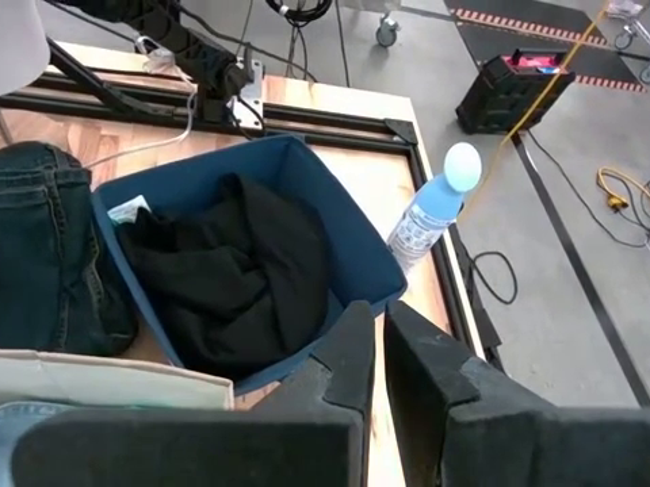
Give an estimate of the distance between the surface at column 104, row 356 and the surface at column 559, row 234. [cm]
roughly 210.1 cm
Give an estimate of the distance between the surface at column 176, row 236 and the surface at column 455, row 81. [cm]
roughly 237.3 cm
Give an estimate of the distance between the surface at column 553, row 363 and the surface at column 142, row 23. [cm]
roughly 174.5 cm
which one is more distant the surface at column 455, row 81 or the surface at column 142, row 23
The farther one is the surface at column 455, row 81.
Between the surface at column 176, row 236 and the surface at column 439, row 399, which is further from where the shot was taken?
My answer is the surface at column 176, row 236.
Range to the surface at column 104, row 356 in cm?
It's 48.6 cm away.
